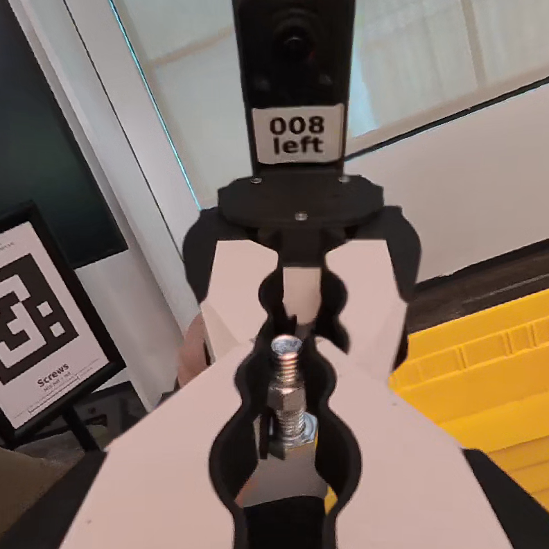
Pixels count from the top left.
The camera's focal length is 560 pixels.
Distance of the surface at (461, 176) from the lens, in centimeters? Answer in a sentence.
From the lens, the surface at (461, 176) is about 283.5 centimeters away.

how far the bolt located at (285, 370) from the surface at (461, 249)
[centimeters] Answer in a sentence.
Measured in 3D, the distance from the bolt located at (285, 370) to the surface at (461, 249) is 294.3 centimeters.

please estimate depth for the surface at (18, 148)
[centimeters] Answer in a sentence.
Looking through the camera, the surface at (18, 148) is about 143.6 centimeters away.

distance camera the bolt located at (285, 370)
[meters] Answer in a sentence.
The estimated depth of the bolt located at (285, 370) from the camera is 0.136 meters.

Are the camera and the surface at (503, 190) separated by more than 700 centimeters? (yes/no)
no

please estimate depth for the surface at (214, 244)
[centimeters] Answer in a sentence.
The range from the camera to the surface at (214, 244) is 23.0 centimeters.

